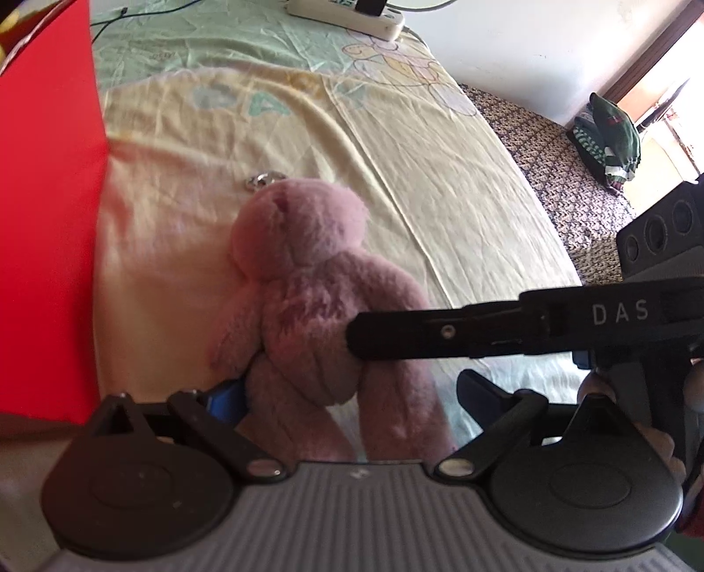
How far does the camera sit from the point at (358, 256)? Report lengths in cm. 13.9 cm
How far does the camera sit from the point at (425, 56)? Report lengths in cm. 38.2 cm
How far does the camera sit from the point at (248, 218)? Report lengths in cm. 13.6 cm
How far does the camera sit from the point at (246, 98)? Report lengths in cm. 23.0 cm
How far does the camera sit from the point at (410, 119)? Report lengths in cm. 28.9 cm
How far does the camera sit from the point at (257, 143)? Report lengths in cm. 21.3 cm
In the actual world, the point at (410, 119) is how far from the point at (358, 256)? Report lengths in cm. 22.2 cm
What's the range from the camera to the point at (352, 373)? Report lengths in cm. 12.4 cm
